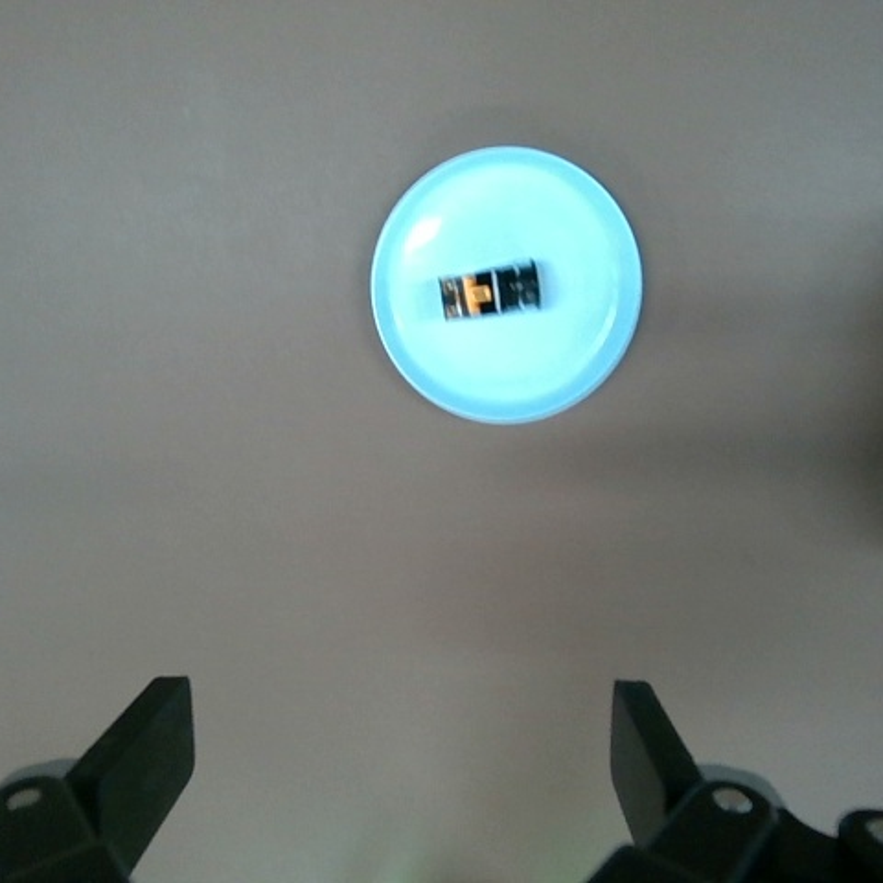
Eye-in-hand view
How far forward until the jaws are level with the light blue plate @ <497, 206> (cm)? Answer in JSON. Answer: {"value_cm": 34.2}
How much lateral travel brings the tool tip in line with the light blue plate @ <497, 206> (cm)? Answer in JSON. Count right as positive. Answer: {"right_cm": 4.4}
